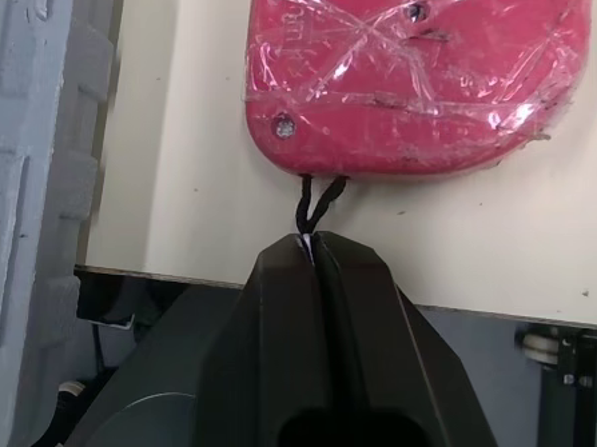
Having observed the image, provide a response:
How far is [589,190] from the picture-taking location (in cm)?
9.8

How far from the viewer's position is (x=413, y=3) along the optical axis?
89mm

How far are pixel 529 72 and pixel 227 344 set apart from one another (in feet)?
0.212

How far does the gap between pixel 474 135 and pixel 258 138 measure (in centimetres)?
3.7

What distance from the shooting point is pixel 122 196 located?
114mm

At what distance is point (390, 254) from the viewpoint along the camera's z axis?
4.07 inches

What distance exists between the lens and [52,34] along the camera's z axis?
93mm

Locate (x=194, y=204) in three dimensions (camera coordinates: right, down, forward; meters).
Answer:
(-0.023, -0.004, 0.111)

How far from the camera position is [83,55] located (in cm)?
9.9

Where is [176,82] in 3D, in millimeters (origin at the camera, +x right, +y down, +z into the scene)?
(-27, -31, 113)

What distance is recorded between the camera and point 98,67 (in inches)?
4.15

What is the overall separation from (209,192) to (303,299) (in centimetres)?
4.5

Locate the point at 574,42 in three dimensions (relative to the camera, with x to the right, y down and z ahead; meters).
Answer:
(0.045, -0.030, 0.085)

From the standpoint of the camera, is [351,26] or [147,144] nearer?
[351,26]

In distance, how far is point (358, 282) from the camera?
80 millimetres

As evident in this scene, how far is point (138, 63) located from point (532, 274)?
0.306 ft

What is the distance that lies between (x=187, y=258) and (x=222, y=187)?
17mm

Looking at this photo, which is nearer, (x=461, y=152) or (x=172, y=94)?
(x=461, y=152)

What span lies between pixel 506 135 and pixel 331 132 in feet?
0.094

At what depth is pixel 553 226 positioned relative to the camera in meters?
0.099
